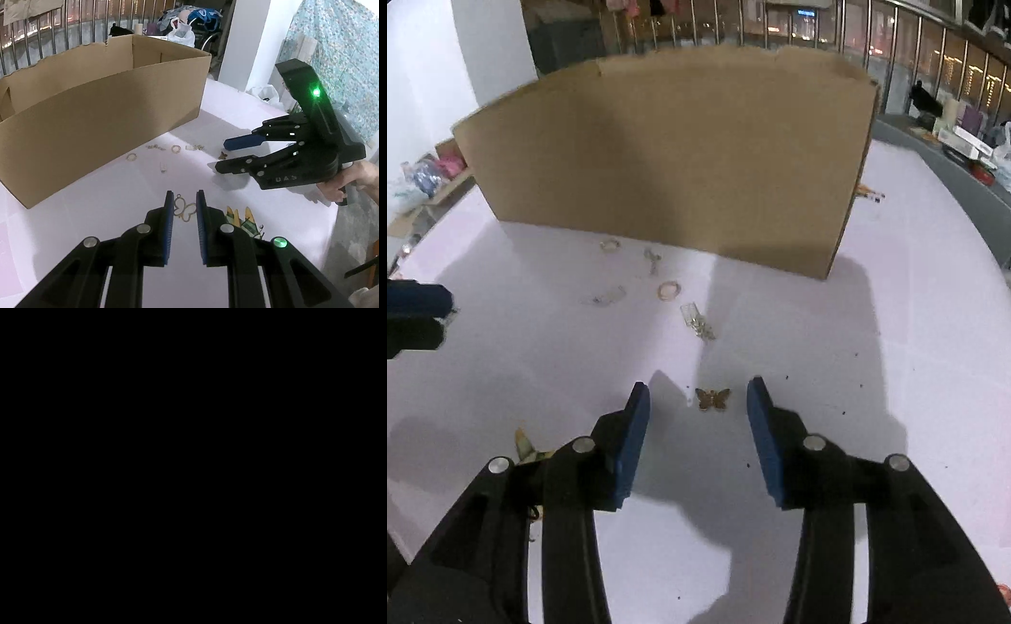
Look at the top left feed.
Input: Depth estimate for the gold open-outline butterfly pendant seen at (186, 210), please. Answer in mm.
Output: 176 mm
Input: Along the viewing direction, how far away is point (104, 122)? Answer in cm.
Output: 15.8 cm
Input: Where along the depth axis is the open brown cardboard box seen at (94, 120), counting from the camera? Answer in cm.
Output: 14.5 cm
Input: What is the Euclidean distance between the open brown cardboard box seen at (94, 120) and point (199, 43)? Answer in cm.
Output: 155.5 cm
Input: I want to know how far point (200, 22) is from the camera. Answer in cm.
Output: 116.5 cm
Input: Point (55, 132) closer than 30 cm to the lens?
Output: Yes
